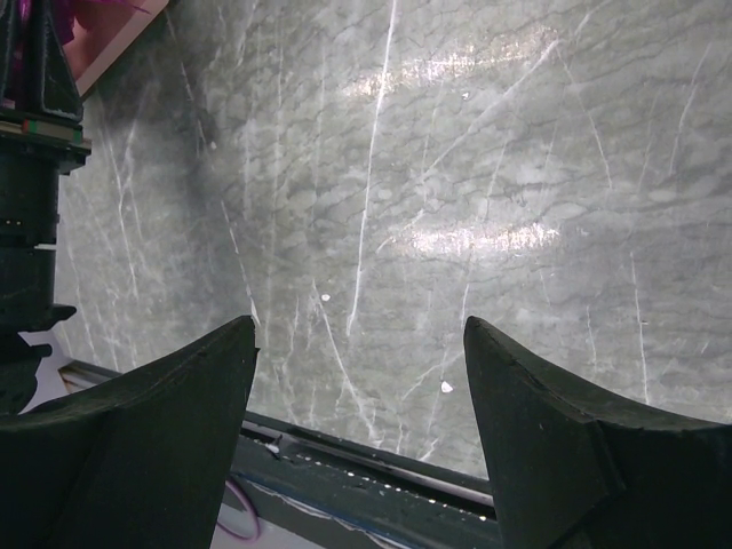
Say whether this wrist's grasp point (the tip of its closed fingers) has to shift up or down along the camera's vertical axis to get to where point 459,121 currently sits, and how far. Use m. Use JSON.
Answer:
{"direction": "up", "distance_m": 0.096}

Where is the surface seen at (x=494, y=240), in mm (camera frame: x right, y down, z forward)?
(65, -17, 244)

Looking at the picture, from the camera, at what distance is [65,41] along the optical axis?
1.104 ft

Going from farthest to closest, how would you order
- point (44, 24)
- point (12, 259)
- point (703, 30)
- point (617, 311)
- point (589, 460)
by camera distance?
point (12, 259)
point (44, 24)
point (617, 311)
point (703, 30)
point (589, 460)

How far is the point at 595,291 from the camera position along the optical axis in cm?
22.5

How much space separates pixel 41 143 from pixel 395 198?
0.689ft

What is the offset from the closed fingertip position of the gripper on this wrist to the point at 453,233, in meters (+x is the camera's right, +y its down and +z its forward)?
(0.050, -0.040, 0.106)

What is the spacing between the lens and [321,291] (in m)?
0.331

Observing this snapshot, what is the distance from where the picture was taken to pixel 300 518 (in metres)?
0.467

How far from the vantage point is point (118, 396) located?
0.266 feet

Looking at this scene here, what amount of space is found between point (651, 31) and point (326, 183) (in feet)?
0.612

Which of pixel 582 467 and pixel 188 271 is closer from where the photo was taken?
pixel 582 467

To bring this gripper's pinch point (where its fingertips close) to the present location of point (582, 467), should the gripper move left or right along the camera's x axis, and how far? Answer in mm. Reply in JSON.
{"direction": "right", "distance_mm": 35}

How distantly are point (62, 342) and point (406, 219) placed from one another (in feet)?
2.204

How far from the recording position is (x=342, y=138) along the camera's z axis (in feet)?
0.895

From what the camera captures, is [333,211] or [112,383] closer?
[112,383]

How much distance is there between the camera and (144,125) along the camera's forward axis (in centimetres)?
37.5

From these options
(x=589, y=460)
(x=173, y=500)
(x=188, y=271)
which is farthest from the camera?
(x=188, y=271)

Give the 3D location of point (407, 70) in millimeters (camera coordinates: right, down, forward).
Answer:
(17, -106, 235)

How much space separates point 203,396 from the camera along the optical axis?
0.103 meters

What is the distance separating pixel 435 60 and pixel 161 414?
0.207 m

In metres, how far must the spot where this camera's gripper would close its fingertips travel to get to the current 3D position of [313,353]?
0.223

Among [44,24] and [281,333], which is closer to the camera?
[44,24]

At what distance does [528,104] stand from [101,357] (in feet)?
2.117

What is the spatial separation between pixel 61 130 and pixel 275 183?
130mm

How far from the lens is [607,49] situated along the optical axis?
18.5 cm

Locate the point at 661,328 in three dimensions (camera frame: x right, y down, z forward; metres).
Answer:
(0.138, 0.027, 0.214)
